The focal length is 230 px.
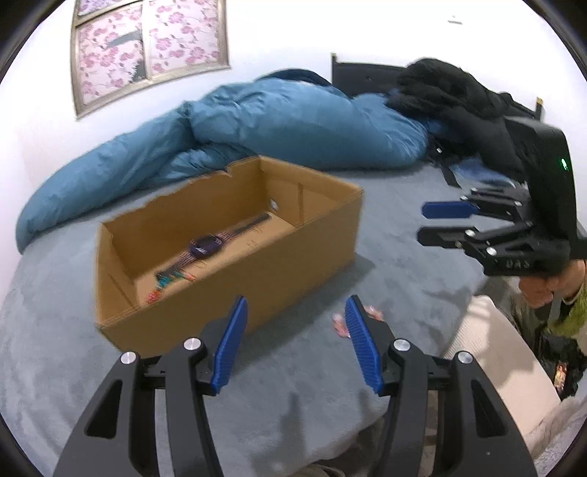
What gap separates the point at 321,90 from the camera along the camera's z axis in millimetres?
488

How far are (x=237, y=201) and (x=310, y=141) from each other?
0.838 feet

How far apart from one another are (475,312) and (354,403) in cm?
21.2

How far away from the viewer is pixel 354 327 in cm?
9.9

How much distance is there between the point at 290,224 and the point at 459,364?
14.20 inches

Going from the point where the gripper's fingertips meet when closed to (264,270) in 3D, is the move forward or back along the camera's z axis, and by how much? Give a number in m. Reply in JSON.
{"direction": "forward", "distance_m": 0.063}

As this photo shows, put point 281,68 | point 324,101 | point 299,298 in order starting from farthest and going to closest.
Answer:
point 281,68
point 324,101
point 299,298

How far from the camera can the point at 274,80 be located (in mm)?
561

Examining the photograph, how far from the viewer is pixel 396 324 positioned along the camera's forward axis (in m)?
0.227

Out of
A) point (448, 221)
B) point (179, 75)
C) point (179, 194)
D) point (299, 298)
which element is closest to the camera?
point (299, 298)

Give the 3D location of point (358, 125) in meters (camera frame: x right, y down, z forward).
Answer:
(0.157, -0.297, 0.473)

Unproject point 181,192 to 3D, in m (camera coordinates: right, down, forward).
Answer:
(-0.170, -0.084, 0.306)

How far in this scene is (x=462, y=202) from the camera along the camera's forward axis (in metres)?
0.172

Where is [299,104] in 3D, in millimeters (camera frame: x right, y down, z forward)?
(15, -348, 468)

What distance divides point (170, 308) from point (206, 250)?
0.194 m

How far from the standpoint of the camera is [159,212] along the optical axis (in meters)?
0.288

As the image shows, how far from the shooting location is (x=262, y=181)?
0.400 m

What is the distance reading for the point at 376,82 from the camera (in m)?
1.067

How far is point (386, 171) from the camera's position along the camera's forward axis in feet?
1.961

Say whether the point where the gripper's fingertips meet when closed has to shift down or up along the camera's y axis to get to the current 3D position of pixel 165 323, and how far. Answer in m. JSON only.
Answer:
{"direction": "down", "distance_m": 0.023}

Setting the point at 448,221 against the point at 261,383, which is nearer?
the point at 261,383

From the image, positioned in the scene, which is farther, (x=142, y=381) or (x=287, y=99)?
(x=287, y=99)

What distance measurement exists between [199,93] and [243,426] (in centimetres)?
204.1

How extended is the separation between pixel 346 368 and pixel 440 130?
2.702ft

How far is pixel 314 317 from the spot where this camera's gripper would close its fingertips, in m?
0.124

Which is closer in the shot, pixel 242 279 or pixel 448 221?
pixel 242 279

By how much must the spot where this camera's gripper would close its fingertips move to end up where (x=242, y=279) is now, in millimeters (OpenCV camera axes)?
(-42, -9, 50)
